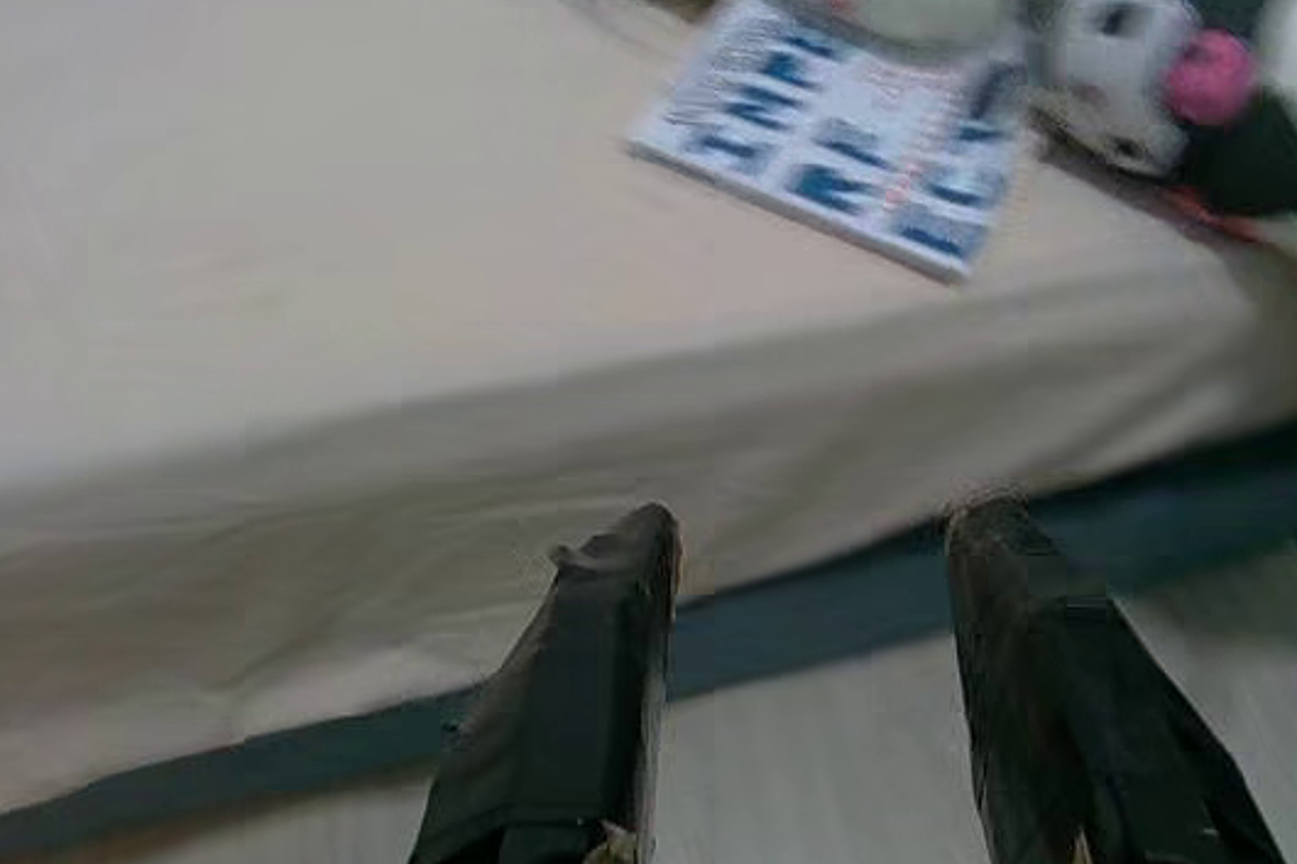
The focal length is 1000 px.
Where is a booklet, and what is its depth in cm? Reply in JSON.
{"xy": [850, 135], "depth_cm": 56.3}
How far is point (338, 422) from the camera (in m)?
0.507
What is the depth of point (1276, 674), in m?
0.897
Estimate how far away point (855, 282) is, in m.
0.552
